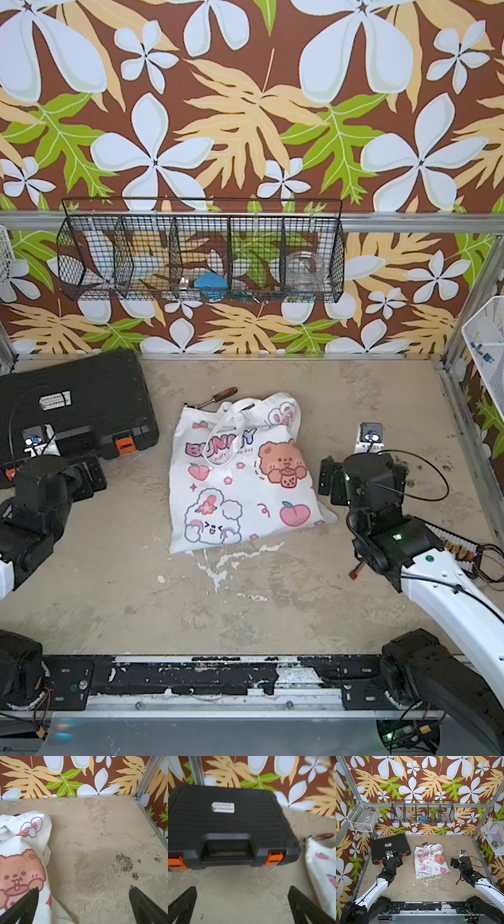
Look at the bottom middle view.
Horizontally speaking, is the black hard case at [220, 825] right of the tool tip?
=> No.
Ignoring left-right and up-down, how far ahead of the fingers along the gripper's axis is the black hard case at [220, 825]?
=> The black hard case at [220, 825]: 6.3 inches.
